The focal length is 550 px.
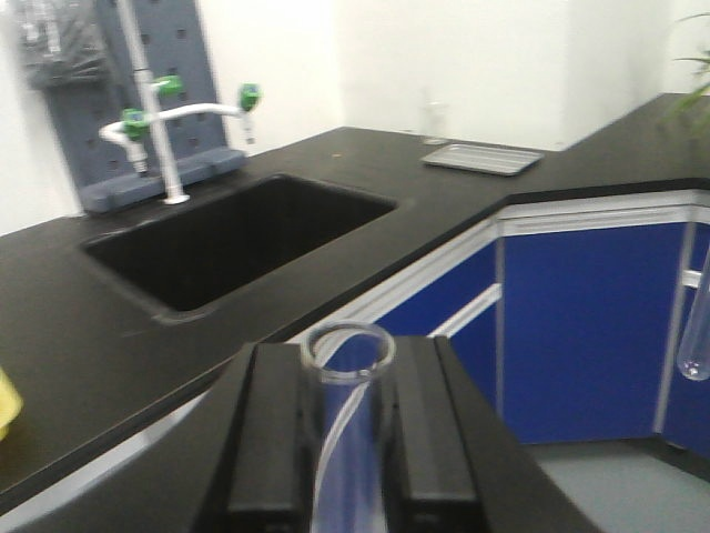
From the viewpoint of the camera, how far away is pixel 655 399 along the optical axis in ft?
4.25

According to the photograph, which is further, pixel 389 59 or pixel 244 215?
pixel 389 59

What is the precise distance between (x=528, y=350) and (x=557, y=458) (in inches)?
15.02

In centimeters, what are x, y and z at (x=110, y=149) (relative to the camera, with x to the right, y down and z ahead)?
(-51.7, -20.7, 121.6)

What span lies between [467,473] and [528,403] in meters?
1.34

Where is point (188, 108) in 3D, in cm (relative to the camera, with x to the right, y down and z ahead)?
(-33.2, -28.6, 116.7)

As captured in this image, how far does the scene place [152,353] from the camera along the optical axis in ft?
2.28

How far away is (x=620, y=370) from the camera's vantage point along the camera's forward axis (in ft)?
4.14

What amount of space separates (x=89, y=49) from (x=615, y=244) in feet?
3.70

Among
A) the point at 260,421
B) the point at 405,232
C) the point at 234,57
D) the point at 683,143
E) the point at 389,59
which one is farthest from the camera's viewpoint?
the point at 389,59

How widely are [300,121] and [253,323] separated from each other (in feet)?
3.23

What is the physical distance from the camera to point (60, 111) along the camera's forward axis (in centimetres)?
112.7

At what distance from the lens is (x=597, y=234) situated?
3.682 feet

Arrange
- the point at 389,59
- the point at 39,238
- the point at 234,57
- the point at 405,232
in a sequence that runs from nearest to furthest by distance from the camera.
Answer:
1. the point at 405,232
2. the point at 39,238
3. the point at 234,57
4. the point at 389,59

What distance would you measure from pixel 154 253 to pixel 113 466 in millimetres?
599

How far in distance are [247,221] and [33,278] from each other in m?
0.47

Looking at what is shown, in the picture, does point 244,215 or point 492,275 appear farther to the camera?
point 244,215

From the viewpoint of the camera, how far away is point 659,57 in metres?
1.59

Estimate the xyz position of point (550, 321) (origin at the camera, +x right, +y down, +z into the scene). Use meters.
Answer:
(0.454, 0.173, 1.210)

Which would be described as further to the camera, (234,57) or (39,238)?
(234,57)

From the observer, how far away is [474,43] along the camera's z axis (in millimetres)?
1308

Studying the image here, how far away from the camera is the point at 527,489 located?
72 mm

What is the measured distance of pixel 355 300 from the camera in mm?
821
